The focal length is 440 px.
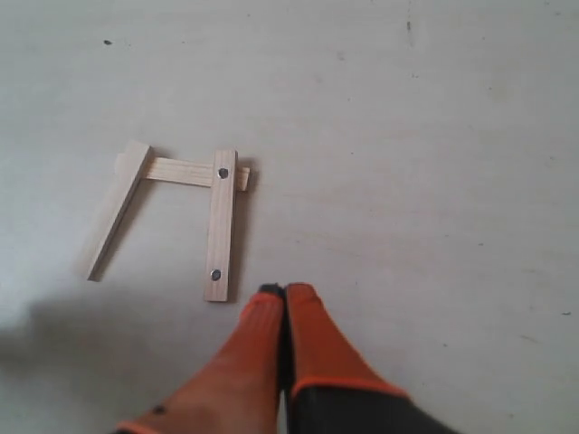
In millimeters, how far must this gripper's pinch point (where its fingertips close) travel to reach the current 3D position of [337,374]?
46

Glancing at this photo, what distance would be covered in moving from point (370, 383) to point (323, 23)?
353 mm

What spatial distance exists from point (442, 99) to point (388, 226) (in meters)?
0.11

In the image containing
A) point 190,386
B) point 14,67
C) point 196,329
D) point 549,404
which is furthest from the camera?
point 14,67

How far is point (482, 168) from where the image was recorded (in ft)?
1.04

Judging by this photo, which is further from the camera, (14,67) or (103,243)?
(14,67)

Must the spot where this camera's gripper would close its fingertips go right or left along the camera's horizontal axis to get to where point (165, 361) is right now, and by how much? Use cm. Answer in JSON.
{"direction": "left", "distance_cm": 8.5}

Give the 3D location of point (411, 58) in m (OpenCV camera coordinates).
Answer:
(0.097, -0.110, 0.353)

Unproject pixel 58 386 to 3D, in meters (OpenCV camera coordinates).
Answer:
(-0.162, 0.133, 0.317)

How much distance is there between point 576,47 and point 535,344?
8.61 inches

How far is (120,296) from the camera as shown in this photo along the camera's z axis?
0.33 metres

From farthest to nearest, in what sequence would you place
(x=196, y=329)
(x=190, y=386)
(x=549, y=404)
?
(x=196, y=329), (x=549, y=404), (x=190, y=386)

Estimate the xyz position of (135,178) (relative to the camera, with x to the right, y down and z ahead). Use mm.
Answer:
(-117, -15, 341)

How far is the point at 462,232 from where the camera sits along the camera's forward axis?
1.001ft

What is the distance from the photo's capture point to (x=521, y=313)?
284 millimetres

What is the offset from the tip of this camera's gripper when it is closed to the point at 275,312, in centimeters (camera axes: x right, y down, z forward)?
(-0.2, -0.7, -2.2)

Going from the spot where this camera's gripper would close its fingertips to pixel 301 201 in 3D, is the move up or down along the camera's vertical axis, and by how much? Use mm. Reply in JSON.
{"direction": "up", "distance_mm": 30}

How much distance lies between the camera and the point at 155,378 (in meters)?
0.31

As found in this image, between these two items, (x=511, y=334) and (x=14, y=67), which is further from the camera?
(x=14, y=67)

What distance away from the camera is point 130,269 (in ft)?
1.10

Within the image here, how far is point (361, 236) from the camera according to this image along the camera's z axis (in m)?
0.32

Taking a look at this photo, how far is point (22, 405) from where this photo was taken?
1.040ft

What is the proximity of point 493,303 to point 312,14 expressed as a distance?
26.7 cm

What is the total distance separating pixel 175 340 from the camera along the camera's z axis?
1.029 feet

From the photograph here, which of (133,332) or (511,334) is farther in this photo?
(133,332)

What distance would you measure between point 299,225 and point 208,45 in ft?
0.60

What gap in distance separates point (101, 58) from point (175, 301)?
0.767ft
